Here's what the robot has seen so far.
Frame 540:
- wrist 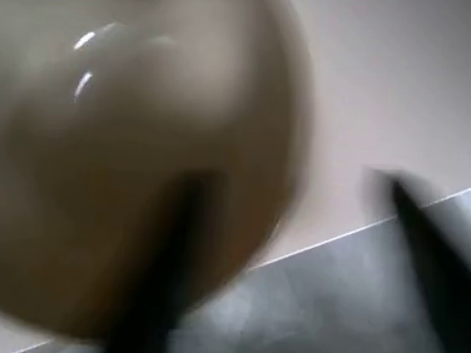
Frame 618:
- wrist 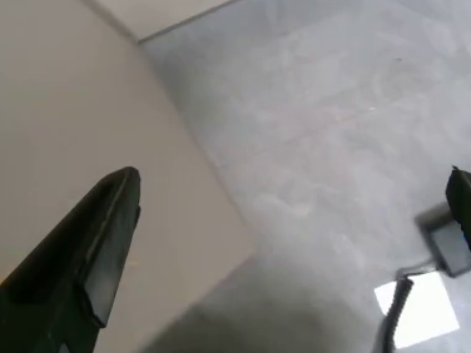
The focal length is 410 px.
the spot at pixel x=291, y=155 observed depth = 72.3cm
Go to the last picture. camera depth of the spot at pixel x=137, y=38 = 73.5cm
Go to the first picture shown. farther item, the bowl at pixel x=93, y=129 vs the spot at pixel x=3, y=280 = the bowl at pixel x=93, y=129
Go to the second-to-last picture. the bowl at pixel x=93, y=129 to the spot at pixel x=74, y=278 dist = 6.3cm
